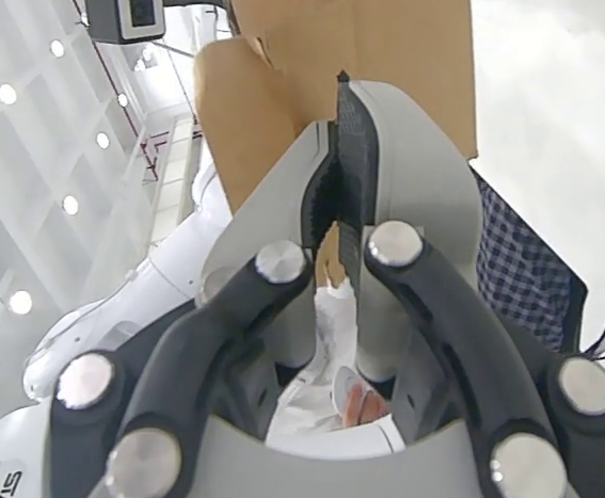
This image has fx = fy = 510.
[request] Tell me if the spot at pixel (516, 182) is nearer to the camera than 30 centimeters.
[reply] no
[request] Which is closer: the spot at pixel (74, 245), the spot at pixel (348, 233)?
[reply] the spot at pixel (348, 233)
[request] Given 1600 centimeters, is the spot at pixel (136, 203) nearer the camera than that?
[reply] yes
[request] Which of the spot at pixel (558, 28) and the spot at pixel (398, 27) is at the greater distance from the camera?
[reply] the spot at pixel (558, 28)
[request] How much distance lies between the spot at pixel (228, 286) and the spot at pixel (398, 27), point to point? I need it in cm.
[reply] roughly 12.9 centimeters
